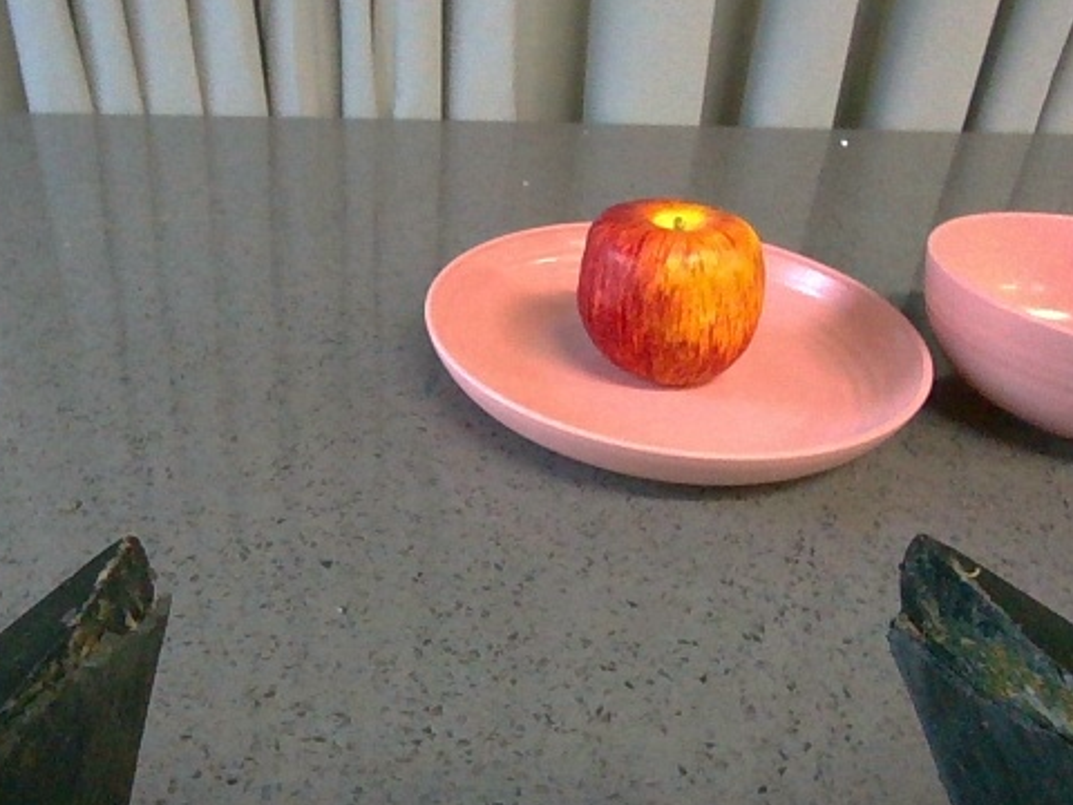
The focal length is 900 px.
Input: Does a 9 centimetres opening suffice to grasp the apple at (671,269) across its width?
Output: yes
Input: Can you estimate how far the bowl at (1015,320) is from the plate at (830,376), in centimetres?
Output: roughly 7.5 centimetres
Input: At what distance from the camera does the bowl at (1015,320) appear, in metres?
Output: roughly 0.293 metres
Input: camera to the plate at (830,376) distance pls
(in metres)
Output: roughly 0.357 metres
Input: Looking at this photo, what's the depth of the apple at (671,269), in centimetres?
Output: roughly 31.7 centimetres
